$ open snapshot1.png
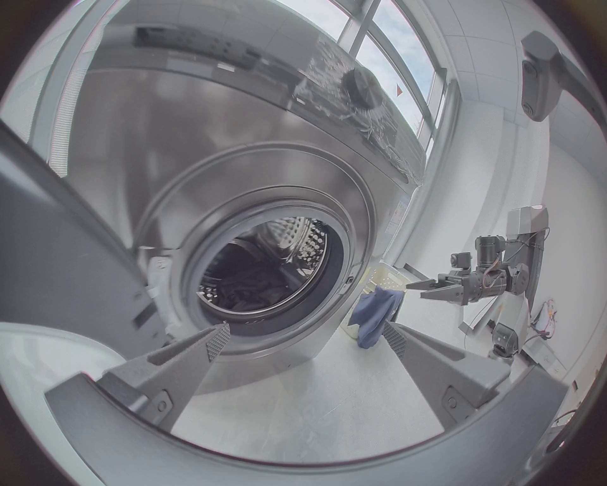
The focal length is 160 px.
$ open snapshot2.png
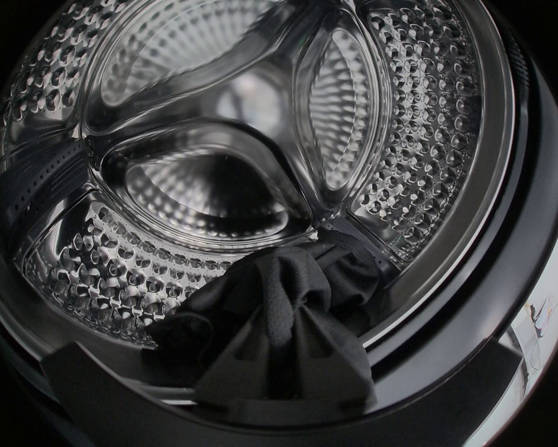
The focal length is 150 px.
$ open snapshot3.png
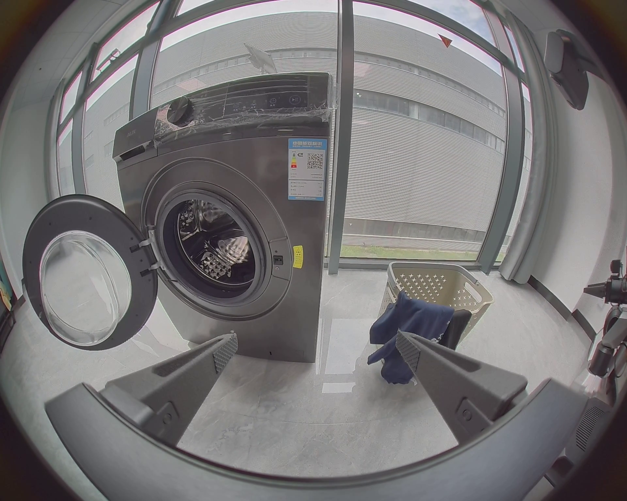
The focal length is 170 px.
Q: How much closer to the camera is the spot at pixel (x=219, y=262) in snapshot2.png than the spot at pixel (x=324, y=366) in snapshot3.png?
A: 0.320 m
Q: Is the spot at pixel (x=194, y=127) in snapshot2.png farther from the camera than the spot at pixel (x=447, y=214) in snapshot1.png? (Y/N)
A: N
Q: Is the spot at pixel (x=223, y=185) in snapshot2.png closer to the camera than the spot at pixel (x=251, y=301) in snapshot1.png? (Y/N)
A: Y
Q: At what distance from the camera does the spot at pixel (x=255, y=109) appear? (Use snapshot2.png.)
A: approx. 0.156 m
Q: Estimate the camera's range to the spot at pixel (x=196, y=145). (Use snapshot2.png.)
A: approx. 0.168 m
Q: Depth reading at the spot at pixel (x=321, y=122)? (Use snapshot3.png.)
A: approx. 0.242 m
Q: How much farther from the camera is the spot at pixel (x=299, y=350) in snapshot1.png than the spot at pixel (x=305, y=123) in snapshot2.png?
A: 0.281 m
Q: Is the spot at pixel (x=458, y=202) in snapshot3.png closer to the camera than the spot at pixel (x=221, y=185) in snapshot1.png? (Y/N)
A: N
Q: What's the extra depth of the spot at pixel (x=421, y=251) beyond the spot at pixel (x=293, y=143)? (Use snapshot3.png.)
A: approx. 0.989 m
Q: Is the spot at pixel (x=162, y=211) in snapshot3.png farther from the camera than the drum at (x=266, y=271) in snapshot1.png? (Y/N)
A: N
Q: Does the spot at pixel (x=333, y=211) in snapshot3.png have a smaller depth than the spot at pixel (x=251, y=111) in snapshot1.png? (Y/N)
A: N
